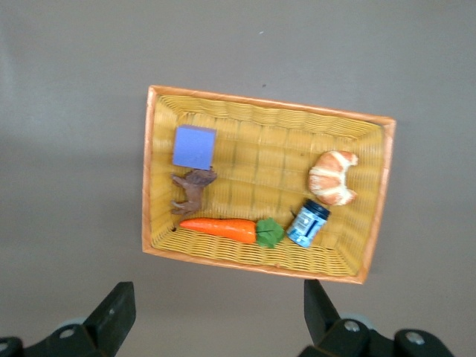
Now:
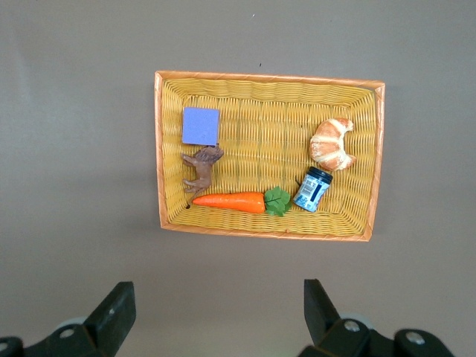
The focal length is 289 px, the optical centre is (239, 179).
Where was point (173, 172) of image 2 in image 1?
[161, 192]
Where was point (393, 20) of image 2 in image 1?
[409, 51]
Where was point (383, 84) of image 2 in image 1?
[393, 121]
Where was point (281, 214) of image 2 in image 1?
[272, 246]
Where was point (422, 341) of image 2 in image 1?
on the gripper
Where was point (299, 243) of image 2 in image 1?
[289, 276]
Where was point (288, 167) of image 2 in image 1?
[284, 196]
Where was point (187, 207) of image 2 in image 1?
[173, 229]
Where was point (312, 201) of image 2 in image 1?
[306, 237]
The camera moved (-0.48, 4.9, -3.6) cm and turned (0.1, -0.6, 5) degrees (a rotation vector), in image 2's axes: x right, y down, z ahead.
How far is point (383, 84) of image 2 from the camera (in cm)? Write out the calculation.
Same point in image 1: (393, 121)
Lens distortion: small
Corrected for the turn = (393, 121) rotated by (-0.1, 0.6, -5) degrees = (391, 108)
Parallax in y = 108 - 84 = 24 px
Pixels from centre = 108 - 179 = -71 px
Depth = (focal length * move down - pixels from centre * move ahead) / parallax = (289 * 4.9 - (-71) * (-3.6)) / 24 = (1416.1 - 255.6) / 24 = 1160.5 / 24 = 48.4 cm
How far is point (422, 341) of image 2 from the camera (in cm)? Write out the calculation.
Same point in image 1: it moves with the camera, so can't triangulate
Estimated depth ~ 9.2 cm
